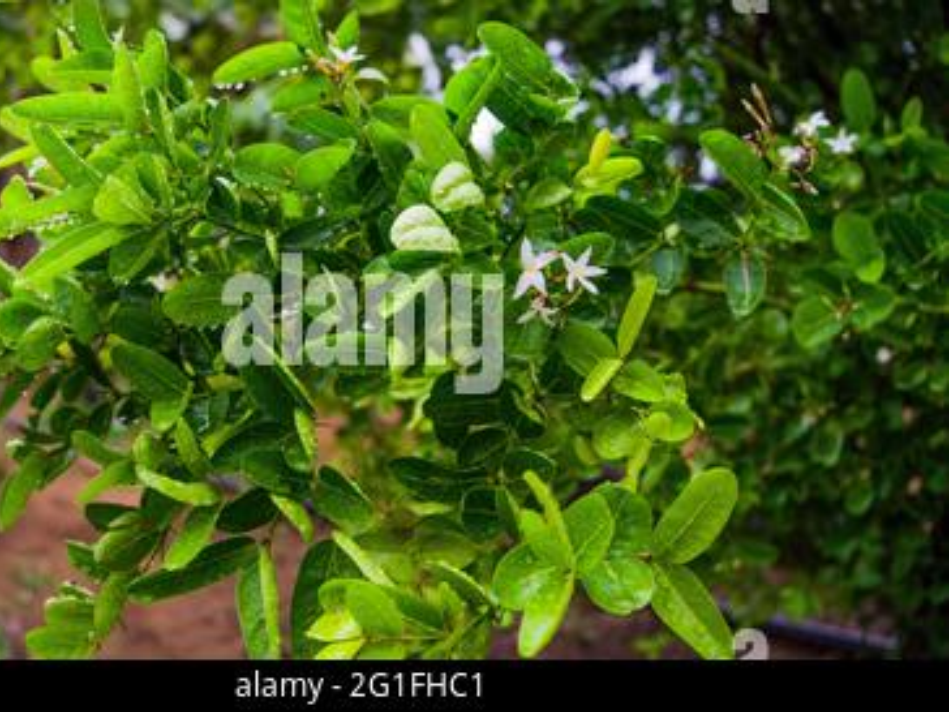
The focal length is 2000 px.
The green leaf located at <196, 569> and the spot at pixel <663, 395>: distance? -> 6.5 inches
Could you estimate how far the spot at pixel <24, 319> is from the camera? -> 26.5 inches
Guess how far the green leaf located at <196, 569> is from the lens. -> 26.4 inches
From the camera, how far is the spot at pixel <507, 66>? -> 26.4 inches
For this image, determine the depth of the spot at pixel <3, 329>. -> 26.5 inches
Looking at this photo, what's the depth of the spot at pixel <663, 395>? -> 26.2 inches
